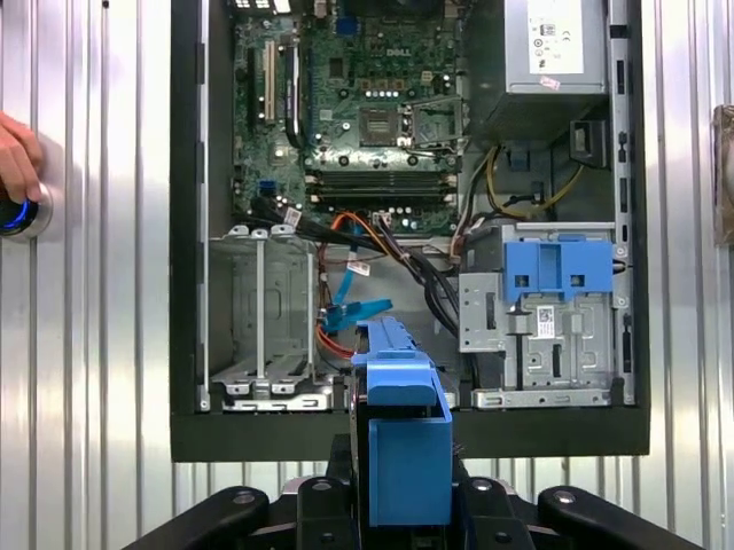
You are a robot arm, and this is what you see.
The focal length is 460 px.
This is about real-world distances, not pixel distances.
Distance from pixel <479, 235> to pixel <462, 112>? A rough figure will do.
Around 0.16 meters.
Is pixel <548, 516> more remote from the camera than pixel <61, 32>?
No.
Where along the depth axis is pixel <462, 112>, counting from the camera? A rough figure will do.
Around 0.47 meters.
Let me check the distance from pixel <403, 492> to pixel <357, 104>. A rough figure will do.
Around 0.46 meters.
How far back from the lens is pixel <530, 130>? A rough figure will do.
Around 0.44 meters.
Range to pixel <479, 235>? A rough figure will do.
Around 0.39 meters.
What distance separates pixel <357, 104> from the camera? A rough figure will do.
Around 0.50 meters.
